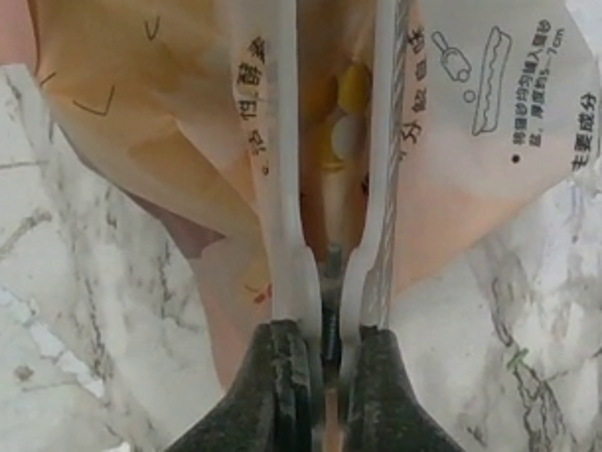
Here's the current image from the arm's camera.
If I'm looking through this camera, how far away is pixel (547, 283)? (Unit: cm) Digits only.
26.2

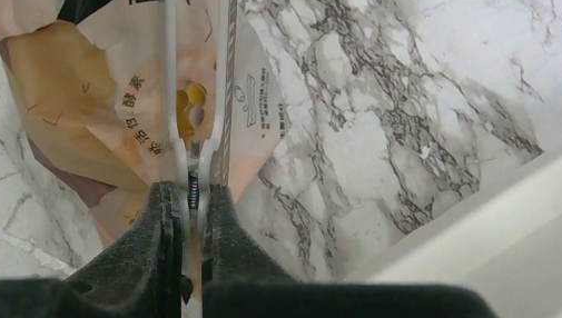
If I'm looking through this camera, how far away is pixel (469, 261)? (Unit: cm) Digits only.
22.0

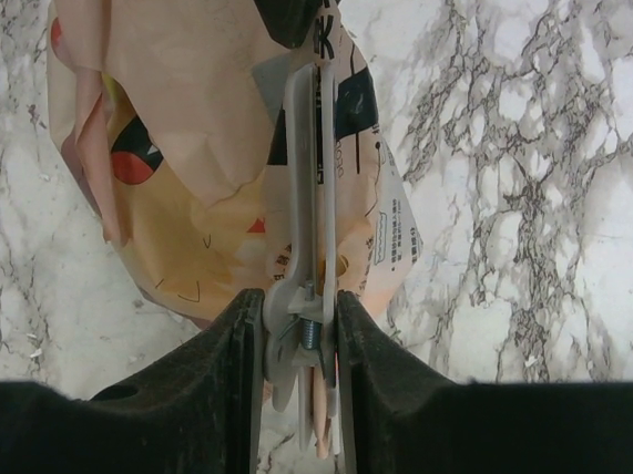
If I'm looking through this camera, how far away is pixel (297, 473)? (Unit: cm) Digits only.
28.4

